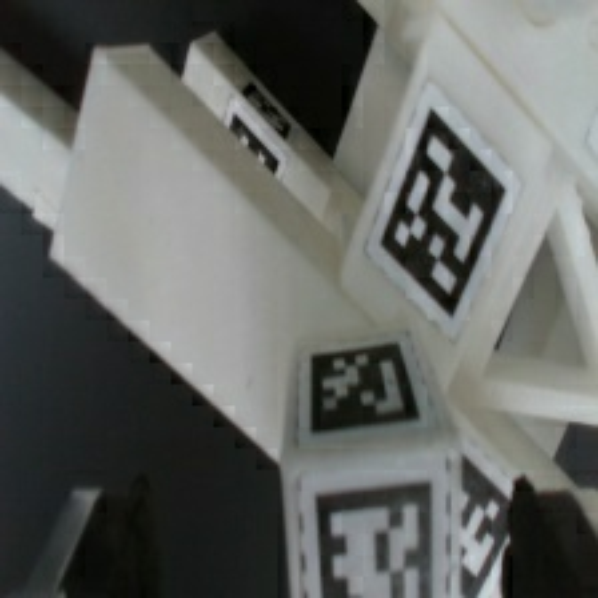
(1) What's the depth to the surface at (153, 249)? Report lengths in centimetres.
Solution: Around 10.2 centimetres.
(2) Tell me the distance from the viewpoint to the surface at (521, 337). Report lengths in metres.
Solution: Around 0.197 metres.
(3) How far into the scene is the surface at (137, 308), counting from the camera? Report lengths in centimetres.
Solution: Around 10.4 centimetres.
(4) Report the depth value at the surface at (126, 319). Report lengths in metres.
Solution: Around 0.105 metres.
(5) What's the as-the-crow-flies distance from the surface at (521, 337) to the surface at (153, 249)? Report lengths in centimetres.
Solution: Around 16.8 centimetres.
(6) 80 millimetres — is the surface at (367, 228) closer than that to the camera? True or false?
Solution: False.
